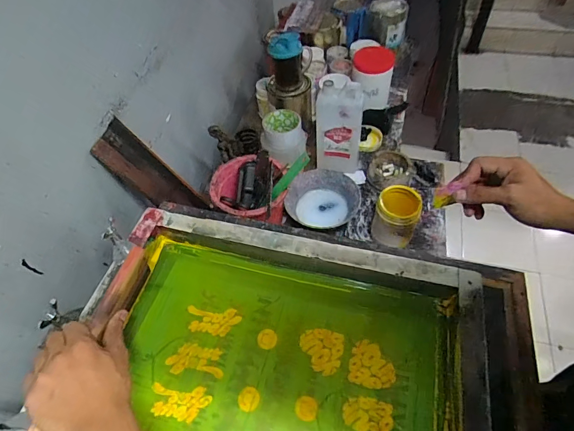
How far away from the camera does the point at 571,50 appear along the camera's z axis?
6.947 feet

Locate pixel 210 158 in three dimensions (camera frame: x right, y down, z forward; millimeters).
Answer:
(-229, -170, 1087)

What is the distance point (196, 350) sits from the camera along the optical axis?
0.489 meters

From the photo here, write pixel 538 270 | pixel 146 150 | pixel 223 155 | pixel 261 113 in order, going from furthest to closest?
pixel 538 270 > pixel 261 113 > pixel 223 155 > pixel 146 150

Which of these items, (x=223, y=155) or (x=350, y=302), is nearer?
(x=350, y=302)

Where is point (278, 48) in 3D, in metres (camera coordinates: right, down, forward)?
(-0.019, -0.369, 0.804)

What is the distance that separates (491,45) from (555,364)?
1858mm

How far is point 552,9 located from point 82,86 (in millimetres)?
2521

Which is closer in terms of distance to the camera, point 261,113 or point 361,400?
point 361,400

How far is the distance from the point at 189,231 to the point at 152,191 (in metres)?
0.171

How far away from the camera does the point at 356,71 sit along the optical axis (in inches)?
37.44

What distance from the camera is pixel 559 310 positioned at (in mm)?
1467

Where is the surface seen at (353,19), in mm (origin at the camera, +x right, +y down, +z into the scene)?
(188, -553, 1027)

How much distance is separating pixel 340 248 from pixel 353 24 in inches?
31.49

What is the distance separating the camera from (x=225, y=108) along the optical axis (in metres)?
1.107

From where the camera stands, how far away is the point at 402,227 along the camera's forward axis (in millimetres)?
664

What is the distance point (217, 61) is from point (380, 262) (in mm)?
917

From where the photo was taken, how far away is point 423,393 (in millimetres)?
441

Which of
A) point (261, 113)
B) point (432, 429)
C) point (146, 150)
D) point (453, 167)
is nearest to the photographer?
point (432, 429)

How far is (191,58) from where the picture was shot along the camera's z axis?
1.095m

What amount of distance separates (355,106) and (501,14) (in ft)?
6.803

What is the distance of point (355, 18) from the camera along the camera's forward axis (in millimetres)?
1012

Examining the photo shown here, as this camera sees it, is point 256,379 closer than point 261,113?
Yes
